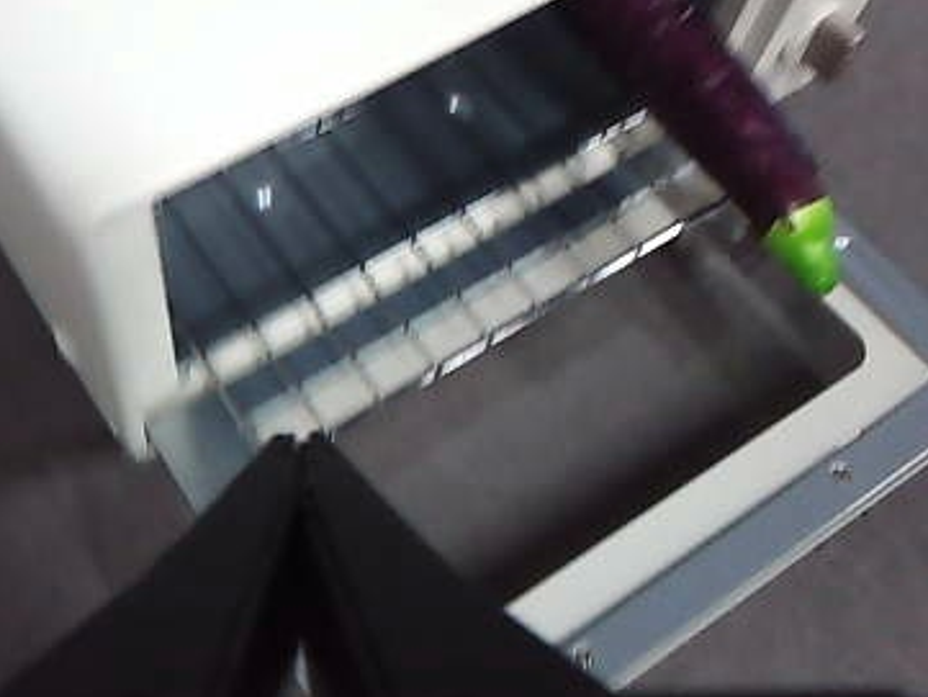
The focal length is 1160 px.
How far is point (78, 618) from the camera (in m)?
0.444
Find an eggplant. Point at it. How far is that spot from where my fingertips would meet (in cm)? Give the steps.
Where the fingertips would meet: at (306, 519), depth: about 12.3 cm
Eggplant: at (633, 16), depth: about 44.1 cm
Forward = object depth - fingertip depth = 44.1 - 12.3 = 31.8 cm
Right of the fingertips: about 12.6 cm
Down from the fingertips: about -11.4 cm
Total distance = sqrt(forward^2 + right^2 + down^2) = sqrt(31.8^2 + 12.6^2 + (-11.4)^2) = 36.1 cm
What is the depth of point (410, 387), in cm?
45.8
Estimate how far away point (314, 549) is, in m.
0.105
